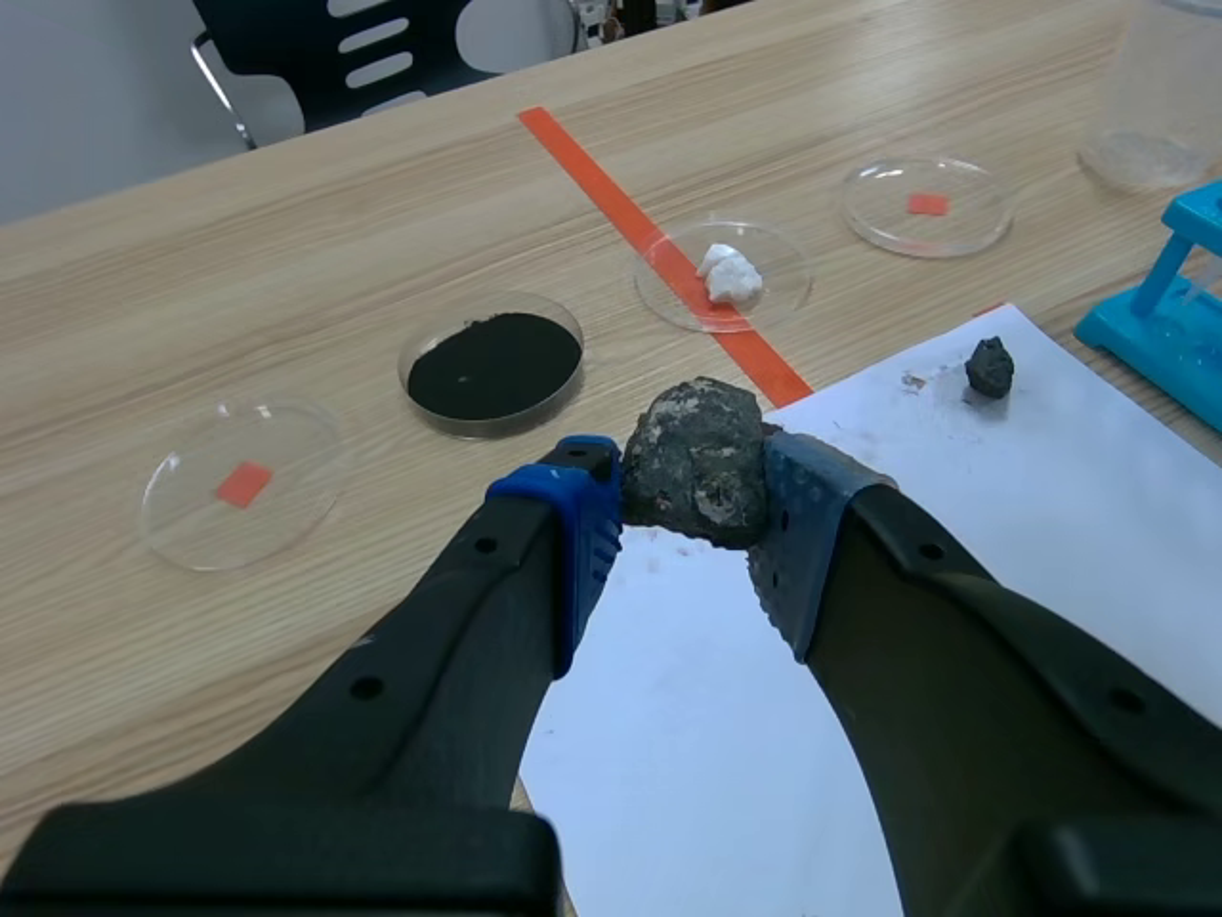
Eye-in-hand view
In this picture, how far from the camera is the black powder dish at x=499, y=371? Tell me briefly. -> Maybe 0.356 m.
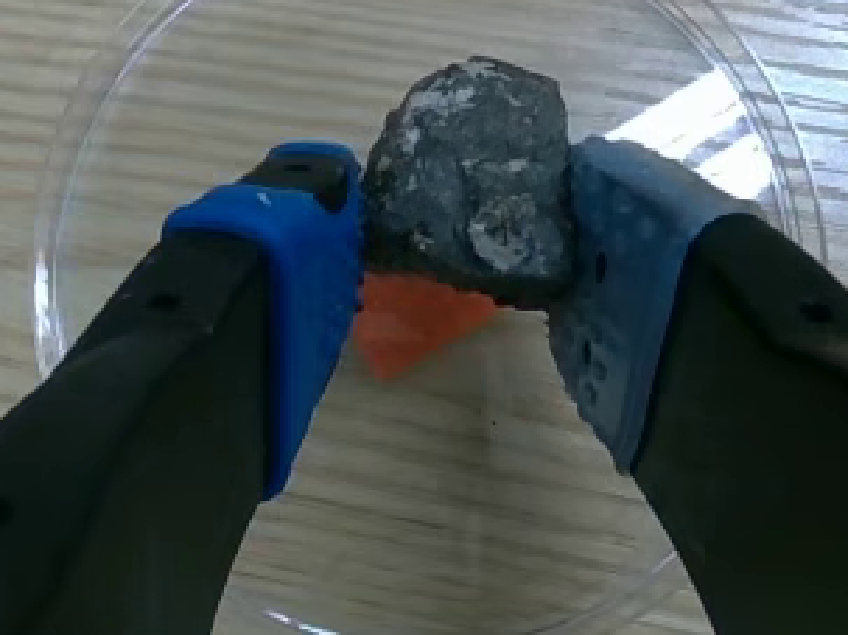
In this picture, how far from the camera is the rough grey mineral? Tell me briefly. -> Maybe 0.133 m.
